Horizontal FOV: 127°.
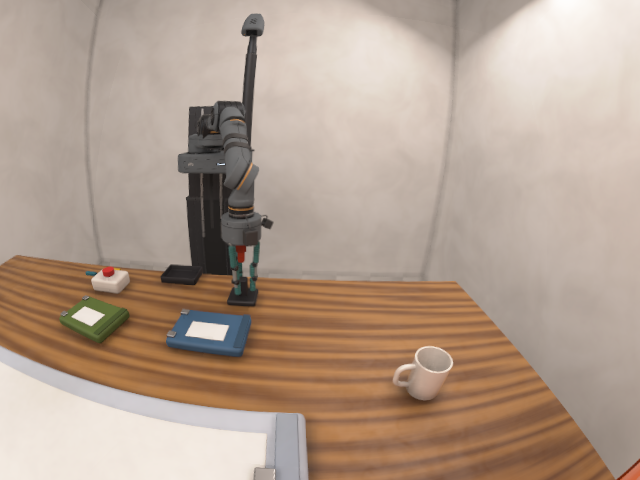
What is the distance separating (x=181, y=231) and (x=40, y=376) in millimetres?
2092

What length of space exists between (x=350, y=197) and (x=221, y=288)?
1655 mm

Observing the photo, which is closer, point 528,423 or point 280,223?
point 528,423

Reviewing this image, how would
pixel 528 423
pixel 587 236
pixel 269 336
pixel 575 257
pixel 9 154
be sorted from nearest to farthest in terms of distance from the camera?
pixel 528 423 → pixel 269 336 → pixel 587 236 → pixel 575 257 → pixel 9 154

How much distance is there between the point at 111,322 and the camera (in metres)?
0.551

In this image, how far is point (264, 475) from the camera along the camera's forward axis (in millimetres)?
291

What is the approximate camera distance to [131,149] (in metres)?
2.001

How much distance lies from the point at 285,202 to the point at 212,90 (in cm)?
107.7

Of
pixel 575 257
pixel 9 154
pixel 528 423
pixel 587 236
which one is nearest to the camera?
pixel 528 423

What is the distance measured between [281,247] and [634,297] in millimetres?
2364

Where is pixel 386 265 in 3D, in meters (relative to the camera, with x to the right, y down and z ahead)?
(0.599, 0.230, 2.556)

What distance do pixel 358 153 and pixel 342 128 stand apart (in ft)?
0.767

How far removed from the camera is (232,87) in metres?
1.922

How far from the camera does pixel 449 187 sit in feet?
7.185

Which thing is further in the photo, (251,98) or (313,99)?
(313,99)

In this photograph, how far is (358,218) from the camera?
237.7cm

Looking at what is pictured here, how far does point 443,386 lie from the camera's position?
51.3 centimetres

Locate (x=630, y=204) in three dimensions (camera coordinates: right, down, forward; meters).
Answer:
(1.199, -0.137, 0.646)

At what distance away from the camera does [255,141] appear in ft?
6.861

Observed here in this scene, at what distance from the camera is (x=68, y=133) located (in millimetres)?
1638

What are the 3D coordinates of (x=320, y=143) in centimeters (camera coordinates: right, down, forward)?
(0.4, -74.0, 213.6)

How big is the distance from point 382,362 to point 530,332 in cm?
117.9

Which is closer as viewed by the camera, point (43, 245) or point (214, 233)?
point (214, 233)
